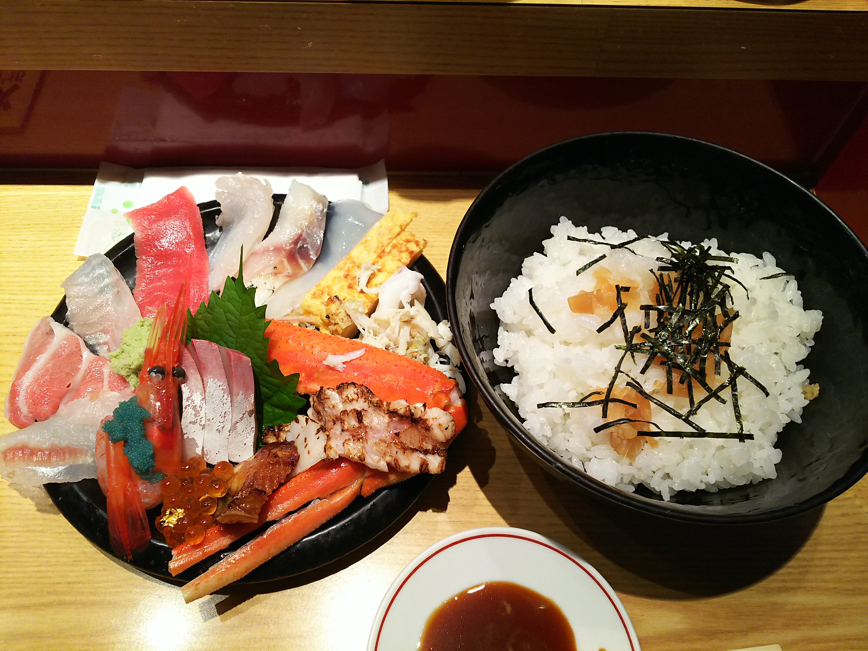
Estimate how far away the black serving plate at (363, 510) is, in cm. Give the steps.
Edge pixels: (52, 316), (446, 316)
Physical size ≈ 19.9 cm
Size in the image = 446 - 52 = 394 px
Focal length ≈ 680 px
Distance = focal length * physical size / size in the image = 680 * 19.9 / 394 = 34.3 cm
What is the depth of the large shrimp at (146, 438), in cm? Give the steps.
Edge pixels: (184, 284), (129, 558)
Physical size ≈ 12.4 cm
Size in the image = sqrt((184 - 129)^2 + (558 - 284)^2) = 279 px
Distance = focal length * physical size / size in the image = 680 * 12.4 / 279 = 30.2 cm
